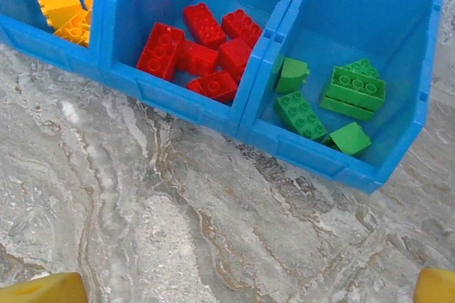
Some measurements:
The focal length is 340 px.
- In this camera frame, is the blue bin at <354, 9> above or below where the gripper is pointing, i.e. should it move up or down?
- Up.
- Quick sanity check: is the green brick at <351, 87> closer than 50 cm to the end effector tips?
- Yes.
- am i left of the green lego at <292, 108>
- Yes.
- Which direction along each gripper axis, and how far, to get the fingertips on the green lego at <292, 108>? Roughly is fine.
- 5 cm right / 4 cm down / 30 cm forward.
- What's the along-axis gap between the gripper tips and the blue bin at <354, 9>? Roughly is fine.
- 38 cm.
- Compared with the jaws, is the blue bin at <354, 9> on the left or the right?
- Right.
